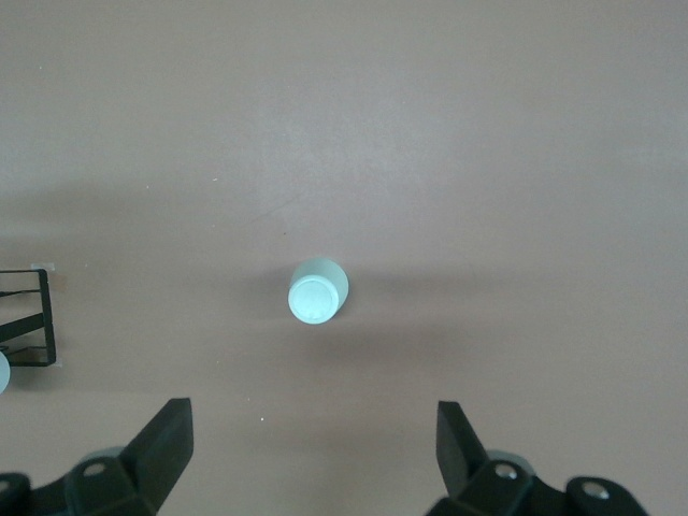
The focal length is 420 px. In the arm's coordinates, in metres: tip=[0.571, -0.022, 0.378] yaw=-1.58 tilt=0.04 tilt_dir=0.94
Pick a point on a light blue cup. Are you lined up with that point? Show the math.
Light blue cup: at (318, 290)
Where the gripper would land: (344, 280)
Offset right in the image ≈ -0.027 m
Offset up in the image ≈ -0.002 m
Image right, in the arm's axes = (cos(yaw), sin(yaw)) = (cos(-1.58), sin(-1.58)) = (-0.009, -1.000)
Image up, in the arm's axes = (-sin(yaw), cos(yaw)) = (1.000, -0.009)
Move = offset right * image right + offset up * image up = -0.027 * (-0.009, -1.000) + (-0.002) * (1.000, -0.009) = (-0.002, 0.027) m
New position = tip + move = (0.571, -0.022) + (-0.002, 0.027) = (0.569, 0.005) m
Distance to move = sqrt((-0.002)^2 + 0.027^2) = 0.027 m
Lined up (within 0.02 m)? 0.027 >= 0.02, so no
